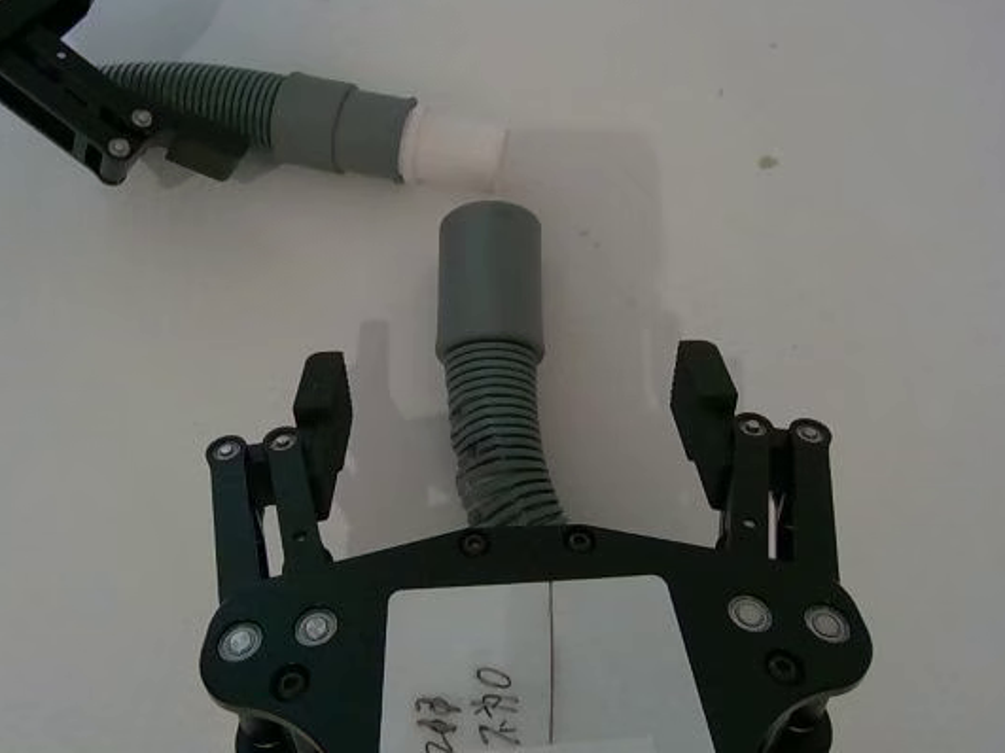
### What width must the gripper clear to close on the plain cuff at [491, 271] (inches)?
0.9 in

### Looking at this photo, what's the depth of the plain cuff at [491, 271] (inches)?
6.6 in

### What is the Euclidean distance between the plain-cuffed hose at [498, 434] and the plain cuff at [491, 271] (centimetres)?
3.8 cm

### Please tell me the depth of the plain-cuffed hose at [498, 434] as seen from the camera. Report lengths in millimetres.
149 mm

